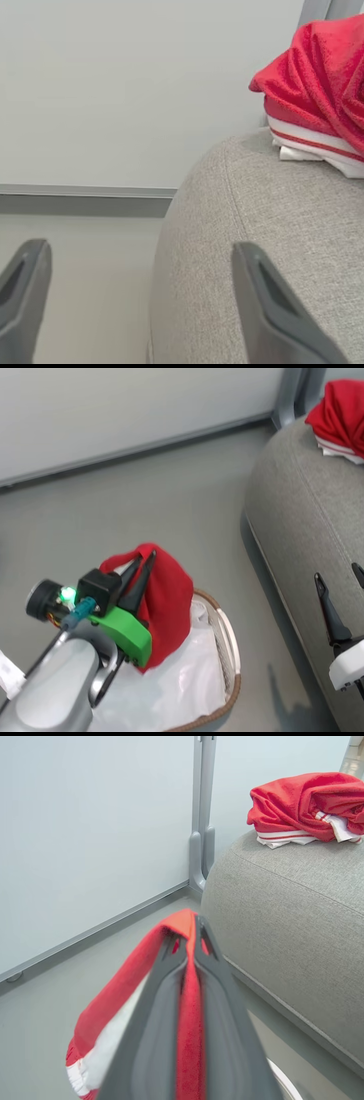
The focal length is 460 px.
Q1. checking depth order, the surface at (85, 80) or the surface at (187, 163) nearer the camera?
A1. The surface at (85, 80)

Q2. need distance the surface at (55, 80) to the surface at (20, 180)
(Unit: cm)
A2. 18.5 centimeters

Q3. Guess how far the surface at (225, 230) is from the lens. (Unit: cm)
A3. 32.7 centimeters

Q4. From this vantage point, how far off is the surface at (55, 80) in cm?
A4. 63.2 centimeters

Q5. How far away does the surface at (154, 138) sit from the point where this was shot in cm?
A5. 70.9 centimeters

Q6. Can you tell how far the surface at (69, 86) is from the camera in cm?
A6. 63.9 centimeters

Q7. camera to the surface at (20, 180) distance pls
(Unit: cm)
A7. 71.9 centimeters

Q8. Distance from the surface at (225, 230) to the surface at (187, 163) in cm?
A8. 42.3 centimeters

